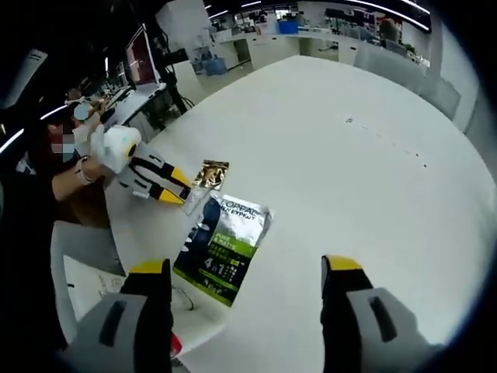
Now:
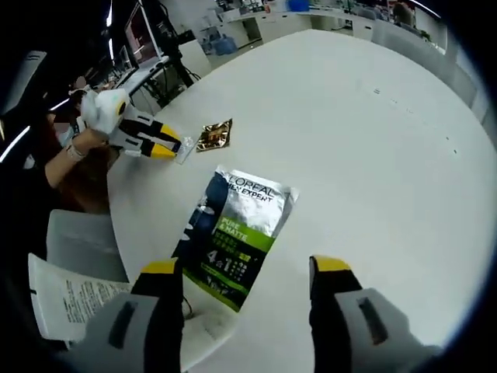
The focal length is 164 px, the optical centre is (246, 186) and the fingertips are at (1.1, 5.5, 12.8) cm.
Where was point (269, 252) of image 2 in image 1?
[253, 258]
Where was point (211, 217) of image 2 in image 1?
[207, 233]
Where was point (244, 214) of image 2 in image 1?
[233, 229]
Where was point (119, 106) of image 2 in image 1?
[129, 148]
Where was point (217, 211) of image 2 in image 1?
[211, 228]
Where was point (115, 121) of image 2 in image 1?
[124, 162]
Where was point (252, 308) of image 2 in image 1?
[242, 302]
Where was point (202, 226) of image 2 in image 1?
[199, 240]
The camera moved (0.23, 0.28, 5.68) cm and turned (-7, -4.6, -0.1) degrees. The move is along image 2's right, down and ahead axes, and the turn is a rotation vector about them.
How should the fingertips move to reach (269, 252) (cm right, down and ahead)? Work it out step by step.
In image 1: (253, 258)
Lens distortion: too large to triangulate
Depth by eye ≈ 16.3 cm
Right of the camera ≈ 2.5 cm
Down from the camera ≈ 7.0 cm
From the fingertips = (right, down, depth) - fingertips = (2.5, 7.0, 16.3) - (1.1, 5.5, 12.8) = (1.4, 1.5, 3.5) cm
Would closing now pinch that exact spot? no
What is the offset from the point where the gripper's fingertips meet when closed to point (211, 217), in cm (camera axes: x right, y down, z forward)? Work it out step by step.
In image 1: (207, 233)
Lens distortion: too large to triangulate
Depth by eye ≈ 19.9 cm
Right of the camera ≈ -4.4 cm
Down from the camera ≈ 4.0 cm
From the fingertips = (right, down, depth) - fingertips = (-4.4, 4.0, 19.9) - (1.1, 5.5, 12.8) = (-5.5, -1.5, 7.1) cm
Would closing now pinch that exact spot? no
